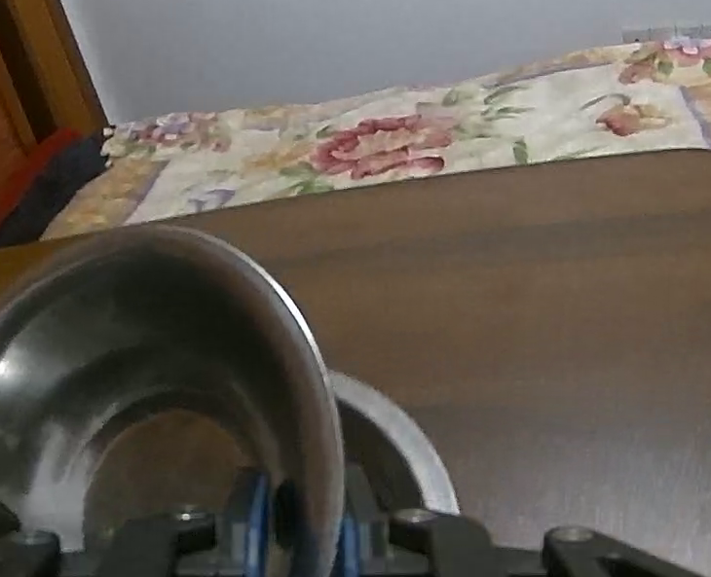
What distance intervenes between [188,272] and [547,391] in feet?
0.539

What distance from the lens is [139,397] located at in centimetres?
17.2

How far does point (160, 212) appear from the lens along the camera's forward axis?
1199mm

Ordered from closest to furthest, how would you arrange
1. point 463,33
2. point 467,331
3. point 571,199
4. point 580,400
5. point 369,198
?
point 580,400, point 467,331, point 571,199, point 369,198, point 463,33

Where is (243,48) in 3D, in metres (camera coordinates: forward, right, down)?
(2.213, -0.352, -0.776)

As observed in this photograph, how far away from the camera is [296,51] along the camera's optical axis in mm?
2184

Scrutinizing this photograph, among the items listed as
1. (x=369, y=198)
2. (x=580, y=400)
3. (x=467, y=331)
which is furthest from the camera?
(x=369, y=198)

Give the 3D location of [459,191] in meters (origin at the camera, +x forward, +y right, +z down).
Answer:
(0.421, 0.062, -0.058)

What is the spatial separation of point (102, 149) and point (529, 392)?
1.389 metres

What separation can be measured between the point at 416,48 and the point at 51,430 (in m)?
2.103

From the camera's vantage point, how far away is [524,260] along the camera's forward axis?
0.345 m

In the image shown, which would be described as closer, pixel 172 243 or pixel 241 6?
pixel 172 243

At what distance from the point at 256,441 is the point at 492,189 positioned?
0.297 m

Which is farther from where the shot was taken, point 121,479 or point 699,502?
point 699,502

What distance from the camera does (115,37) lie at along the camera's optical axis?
226.3 centimetres

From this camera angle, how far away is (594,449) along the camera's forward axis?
0.237 m

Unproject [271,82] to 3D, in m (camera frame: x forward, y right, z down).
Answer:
(2.266, -0.266, -0.672)

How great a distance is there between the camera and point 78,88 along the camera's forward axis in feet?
7.407

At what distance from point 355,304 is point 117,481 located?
0.194 metres

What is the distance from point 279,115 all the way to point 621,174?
4.020 ft

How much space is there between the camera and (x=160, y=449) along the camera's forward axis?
16.8cm

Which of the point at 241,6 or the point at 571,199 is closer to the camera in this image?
the point at 571,199

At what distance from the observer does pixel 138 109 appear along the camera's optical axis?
7.887ft
